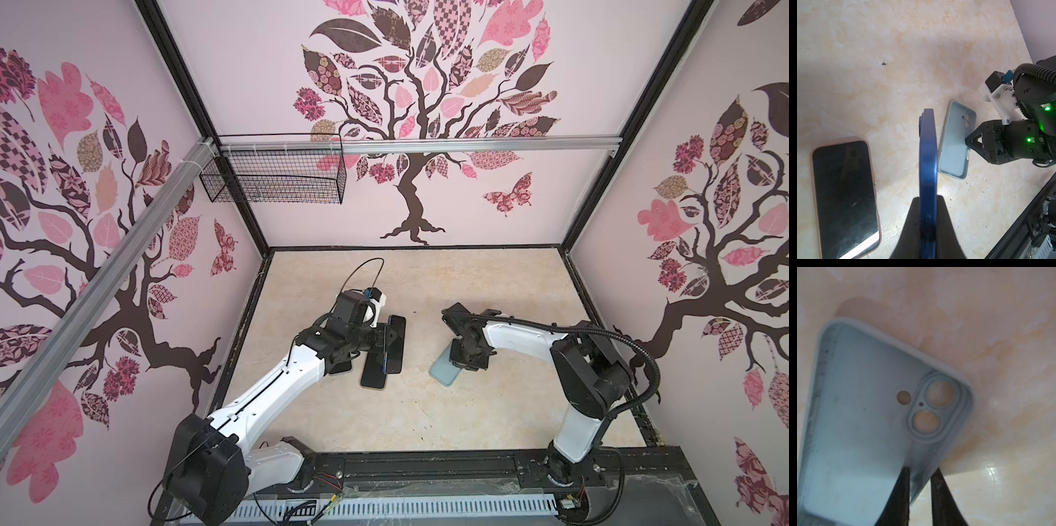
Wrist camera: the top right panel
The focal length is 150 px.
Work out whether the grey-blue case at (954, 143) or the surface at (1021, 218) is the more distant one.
surface at (1021, 218)
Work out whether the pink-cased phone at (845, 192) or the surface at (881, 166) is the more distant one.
surface at (881, 166)
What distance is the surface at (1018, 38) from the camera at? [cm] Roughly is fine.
52
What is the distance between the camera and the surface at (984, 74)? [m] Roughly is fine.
0.40
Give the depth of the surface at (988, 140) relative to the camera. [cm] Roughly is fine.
23
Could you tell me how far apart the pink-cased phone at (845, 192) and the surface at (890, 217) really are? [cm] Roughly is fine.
8
